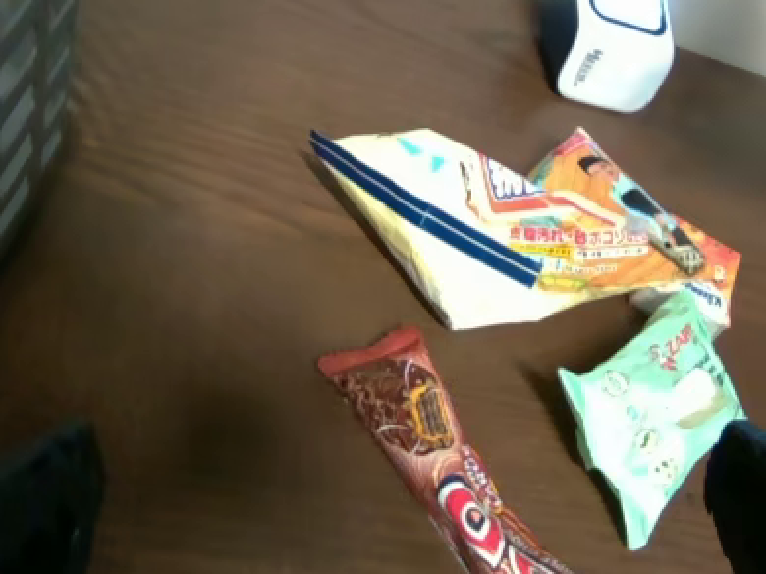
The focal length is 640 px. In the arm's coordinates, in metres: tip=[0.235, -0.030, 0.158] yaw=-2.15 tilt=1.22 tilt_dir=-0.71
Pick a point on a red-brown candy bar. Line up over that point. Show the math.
Red-brown candy bar: at (385, 376)
Where the gripper would land: below the image
Offset right in the image ≈ 0.046 m
Offset up in the image ≈ 0.098 m
Image right, in the arm's axes = (cos(yaw), sin(yaw)) = (cos(-2.15), sin(-2.15)) = (-0.547, -0.837)
Image up, in the arm's axes = (-sin(yaw), cos(yaw)) = (0.837, -0.547)
Move = offset right · image right + offset up · image up = 0.046 · (-0.547, -0.837) + 0.098 · (0.837, -0.547) = (0.057, -0.092) m
Target = tip + move = (0.235, -0.030) + (0.057, -0.092) = (0.292, -0.122) m
Distance to move = √(0.057² + (-0.092)²) = 0.108 m
Lined up before moving (within 0.02 m)? 0.108 ≥ 0.02, so no
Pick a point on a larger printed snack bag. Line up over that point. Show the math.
Larger printed snack bag: at (517, 246)
Where the gripper would land: below the image
Offset right in the image ≈ 0.098 m
Offset up in the image ≈ 0.160 m
Image right, in the arm's axes = (cos(yaw), sin(yaw)) = (cos(-2.15), sin(-2.15)) = (-0.547, -0.837)
Image up, in the arm's axes = (-sin(yaw), cos(yaw)) = (0.837, -0.547)
Move = offset right · image right + offset up · image up = 0.098 · (-0.547, -0.837) + 0.160 · (0.837, -0.547) = (0.080, -0.170) m
Target = tip + move = (0.235, -0.030) + (0.080, -0.170) = (0.315, -0.200) m
Distance to move = √(0.080² + (-0.170)²) = 0.188 m
Lined up before moving (within 0.02 m)? 0.188 ≥ 0.02, so no
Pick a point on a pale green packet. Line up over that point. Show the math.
Pale green packet: at (653, 401)
Where the gripper would land: below the image
Offset right in the image ≈ 0.173 m
Offset up in the image ≈ 0.102 m
Image right, in the arm's axes = (cos(yaw), sin(yaw)) = (cos(-2.15), sin(-2.15)) = (-0.547, -0.837)
Image up, in the arm's axes = (-sin(yaw), cos(yaw)) = (0.837, -0.547)
Move = offset right · image right + offset up · image up = 0.173 · (-0.547, -0.837) + 0.102 · (0.837, -0.547) = (-0.009, -0.201) m
Target = tip + move = (0.235, -0.030) + (-0.009, -0.201) = (0.226, -0.231) m
Distance to move = √((-0.009)² + (-0.201)²) = 0.201 m
Lined up before moving (within 0.02 m)? 0.201 ≥ 0.02, so no
